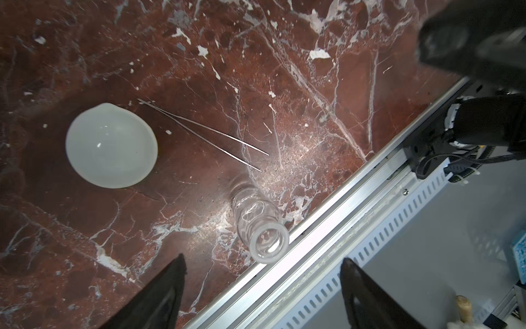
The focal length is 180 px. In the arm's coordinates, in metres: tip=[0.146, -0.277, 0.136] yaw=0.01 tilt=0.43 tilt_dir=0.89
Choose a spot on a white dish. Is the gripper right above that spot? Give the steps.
White dish: at (110, 138)
Where the gripper would land: (228, 195)
Error right in the picture: about -0.104 m
Error up in the picture: about 0.062 m
Picture right, in the arm's axes = (cos(yaw), sin(yaw)) = (cos(0.01), sin(0.01)) = (1.000, 0.010)
Picture up, in the arm's axes = (-sin(yaw), cos(yaw)) = (-0.010, 1.000)
Move = error right * picture right + error up * picture up = -0.104 * (1.000, 0.010) + 0.062 * (-0.010, 1.000) = (-0.105, 0.061) m
New position = tip + move = (0.146, -0.277) + (-0.105, 0.061) = (0.041, -0.216) m
Distance to move = sqrt((-0.105)^2 + 0.061^2) = 0.121 m
Lined up (within 0.02 m)? 0.121 >= 0.02, so no
